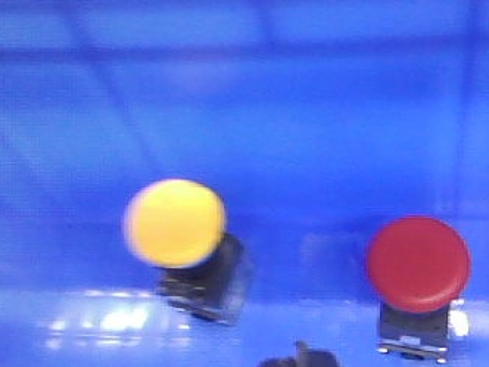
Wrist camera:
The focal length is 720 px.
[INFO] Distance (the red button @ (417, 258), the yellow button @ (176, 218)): 9.9 cm.
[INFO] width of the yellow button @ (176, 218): 4.2 cm.
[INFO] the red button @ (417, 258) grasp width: 3.8 cm.
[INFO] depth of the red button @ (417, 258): 27.6 cm.
